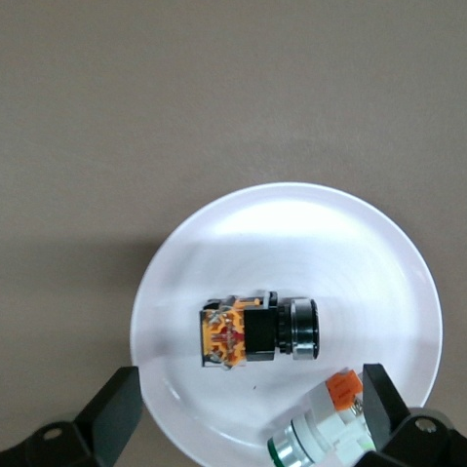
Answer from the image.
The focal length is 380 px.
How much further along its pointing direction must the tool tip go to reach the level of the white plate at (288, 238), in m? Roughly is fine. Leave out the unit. 0.07
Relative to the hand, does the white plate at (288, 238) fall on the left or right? right
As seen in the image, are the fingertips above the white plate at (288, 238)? no
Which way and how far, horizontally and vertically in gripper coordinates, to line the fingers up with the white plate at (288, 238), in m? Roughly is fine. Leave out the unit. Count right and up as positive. [0.02, 0.05]
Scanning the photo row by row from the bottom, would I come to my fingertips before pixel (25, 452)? no
